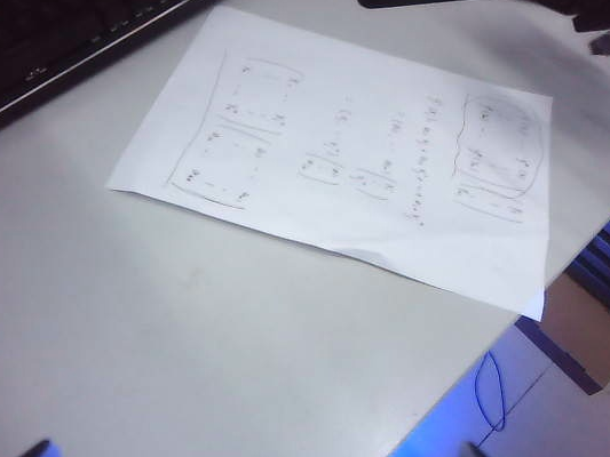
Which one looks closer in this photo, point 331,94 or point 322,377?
point 322,377

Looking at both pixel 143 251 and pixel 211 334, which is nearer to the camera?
pixel 211 334

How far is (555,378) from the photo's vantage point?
1230 millimetres

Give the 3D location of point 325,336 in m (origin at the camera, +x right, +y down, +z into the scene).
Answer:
(0.012, 0.064, 0.304)

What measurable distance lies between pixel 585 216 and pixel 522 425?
94.9 centimetres

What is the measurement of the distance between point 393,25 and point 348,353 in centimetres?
31.2

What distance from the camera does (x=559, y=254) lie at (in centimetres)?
35.8

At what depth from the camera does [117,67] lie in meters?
0.399

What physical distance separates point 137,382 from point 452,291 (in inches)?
7.72

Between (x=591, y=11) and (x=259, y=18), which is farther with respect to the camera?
(x=259, y=18)

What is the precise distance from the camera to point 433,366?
30.2 centimetres

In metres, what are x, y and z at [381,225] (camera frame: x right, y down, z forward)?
(0.052, -0.002, 0.352)

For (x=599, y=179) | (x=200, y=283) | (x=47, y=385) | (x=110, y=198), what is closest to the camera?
(x=47, y=385)

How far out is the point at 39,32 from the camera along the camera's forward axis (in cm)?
35.6

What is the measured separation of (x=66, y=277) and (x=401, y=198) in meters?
0.222

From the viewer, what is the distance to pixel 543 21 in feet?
1.651

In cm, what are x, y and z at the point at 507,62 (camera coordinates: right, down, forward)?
(17.8, -14.7, 46.3)

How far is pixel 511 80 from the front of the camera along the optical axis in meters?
0.451

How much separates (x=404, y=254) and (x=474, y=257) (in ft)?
0.157

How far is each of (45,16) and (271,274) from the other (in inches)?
9.40

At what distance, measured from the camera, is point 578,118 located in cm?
43.5

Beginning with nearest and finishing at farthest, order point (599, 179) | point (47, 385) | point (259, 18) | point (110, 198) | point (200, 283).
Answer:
1. point (47, 385)
2. point (200, 283)
3. point (110, 198)
4. point (599, 179)
5. point (259, 18)

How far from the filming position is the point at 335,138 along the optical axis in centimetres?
39.0
